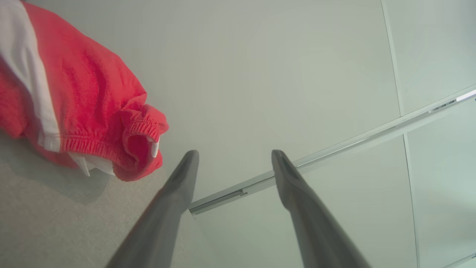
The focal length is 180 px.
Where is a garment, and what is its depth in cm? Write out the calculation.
Location: (86, 92)
Edges: (39, 151), (102, 46)
Span in the image = √((102 − 39)² + (151 − 46)²) = 122 px
Real span ≈ 13.0 cm
Depth = focal length × real span / span in the image = 180 × 13.0 / 122 = 19.2 cm
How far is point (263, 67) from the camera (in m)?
0.646
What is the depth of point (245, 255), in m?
0.852
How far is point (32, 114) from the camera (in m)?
0.155
